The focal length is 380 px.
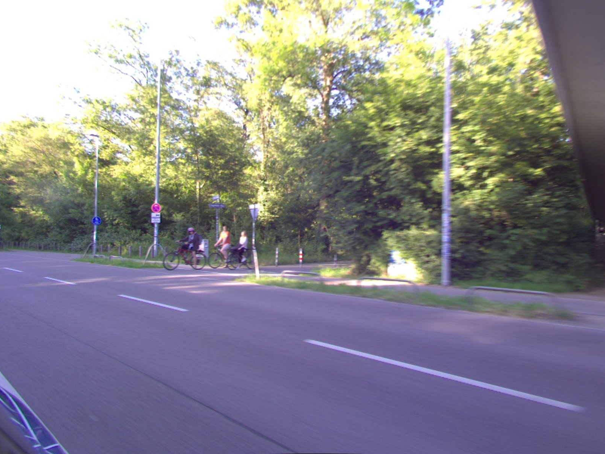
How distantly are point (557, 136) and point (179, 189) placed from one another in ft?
91.7

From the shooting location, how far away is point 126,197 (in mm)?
34140

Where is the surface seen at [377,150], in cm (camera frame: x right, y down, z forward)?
(250, -243, 1228)

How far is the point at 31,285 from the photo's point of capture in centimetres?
1112

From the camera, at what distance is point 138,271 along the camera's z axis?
14978 mm

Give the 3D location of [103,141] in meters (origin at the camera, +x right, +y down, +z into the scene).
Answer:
(-26.81, -11.16, 52.14)

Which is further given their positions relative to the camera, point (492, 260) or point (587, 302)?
point (492, 260)

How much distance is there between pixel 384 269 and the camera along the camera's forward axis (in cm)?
1292

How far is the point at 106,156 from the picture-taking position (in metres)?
50.3

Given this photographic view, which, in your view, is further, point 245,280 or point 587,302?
point 245,280

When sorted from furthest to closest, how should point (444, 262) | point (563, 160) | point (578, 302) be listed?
point (563, 160) → point (444, 262) → point (578, 302)

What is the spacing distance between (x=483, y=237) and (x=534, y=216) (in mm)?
1703

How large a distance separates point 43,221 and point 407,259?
44.1 meters

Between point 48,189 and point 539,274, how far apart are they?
149 feet

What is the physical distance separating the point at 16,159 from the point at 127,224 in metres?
22.9

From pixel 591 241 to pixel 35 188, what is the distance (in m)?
48.4

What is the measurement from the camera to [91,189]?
108ft

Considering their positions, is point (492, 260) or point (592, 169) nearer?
point (492, 260)

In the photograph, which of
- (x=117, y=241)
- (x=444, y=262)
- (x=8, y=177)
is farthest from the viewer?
(x=8, y=177)

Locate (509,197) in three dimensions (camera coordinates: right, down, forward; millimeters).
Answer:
(6453, -883, 11419)

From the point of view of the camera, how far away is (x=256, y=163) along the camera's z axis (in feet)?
104

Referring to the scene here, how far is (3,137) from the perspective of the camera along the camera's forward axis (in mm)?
53762

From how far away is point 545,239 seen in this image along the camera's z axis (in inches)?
454
